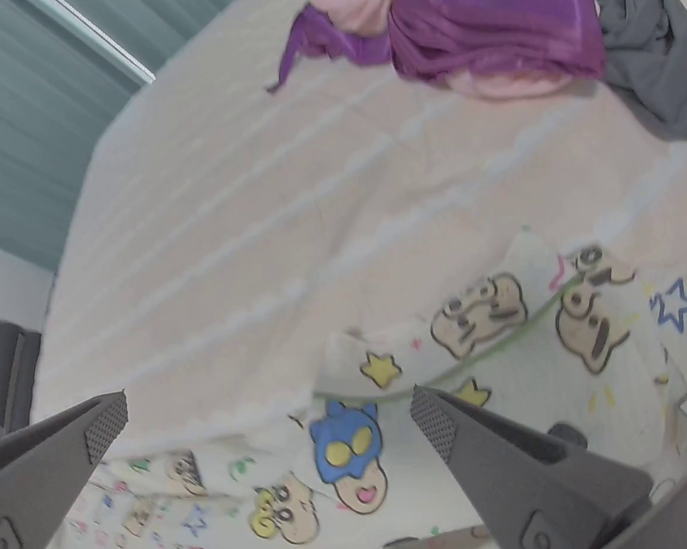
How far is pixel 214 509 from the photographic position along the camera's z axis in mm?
165

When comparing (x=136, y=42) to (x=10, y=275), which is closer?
(x=136, y=42)

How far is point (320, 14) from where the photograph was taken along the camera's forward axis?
11.32 inches

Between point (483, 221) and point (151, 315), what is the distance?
0.337 meters

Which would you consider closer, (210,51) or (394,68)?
(394,68)

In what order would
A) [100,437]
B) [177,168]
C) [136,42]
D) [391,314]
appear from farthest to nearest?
1. [136,42]
2. [177,168]
3. [391,314]
4. [100,437]

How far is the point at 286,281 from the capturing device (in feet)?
0.784

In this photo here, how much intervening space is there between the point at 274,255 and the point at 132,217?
34.8cm

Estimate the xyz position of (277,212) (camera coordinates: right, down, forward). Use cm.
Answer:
(-5.9, -5.7, 27.2)

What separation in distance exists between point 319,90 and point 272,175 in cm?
12.0

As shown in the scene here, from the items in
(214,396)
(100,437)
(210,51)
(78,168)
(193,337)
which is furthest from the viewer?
(78,168)

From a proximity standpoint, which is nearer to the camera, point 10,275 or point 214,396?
point 214,396

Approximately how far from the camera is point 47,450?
1.59 inches

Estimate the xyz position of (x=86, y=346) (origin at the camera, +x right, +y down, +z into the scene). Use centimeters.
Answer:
(-38.1, 12.1, 35.5)

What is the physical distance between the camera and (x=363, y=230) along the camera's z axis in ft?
0.740

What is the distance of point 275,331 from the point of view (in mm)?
226

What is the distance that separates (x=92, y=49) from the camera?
816mm

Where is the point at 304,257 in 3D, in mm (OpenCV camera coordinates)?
(-30, -13, 240)

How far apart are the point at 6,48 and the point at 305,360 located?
1.742 metres

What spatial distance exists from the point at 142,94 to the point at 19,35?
0.765 metres

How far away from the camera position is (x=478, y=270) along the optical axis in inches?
7.16

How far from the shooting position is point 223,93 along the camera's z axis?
43.5 centimetres
